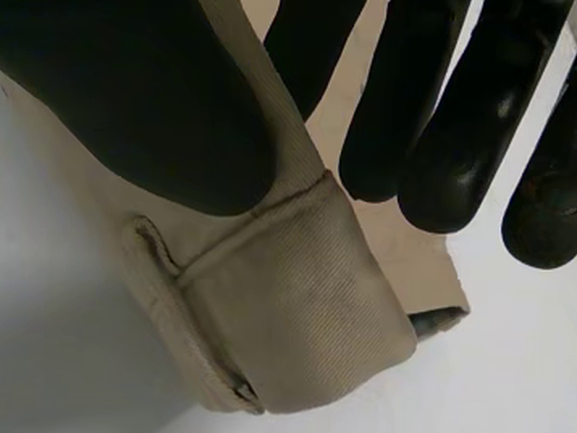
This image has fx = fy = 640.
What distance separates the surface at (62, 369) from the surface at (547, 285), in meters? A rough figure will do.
0.42
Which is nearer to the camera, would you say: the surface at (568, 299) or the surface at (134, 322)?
surface at (134, 322)
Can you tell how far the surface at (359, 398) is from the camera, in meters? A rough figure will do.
0.35
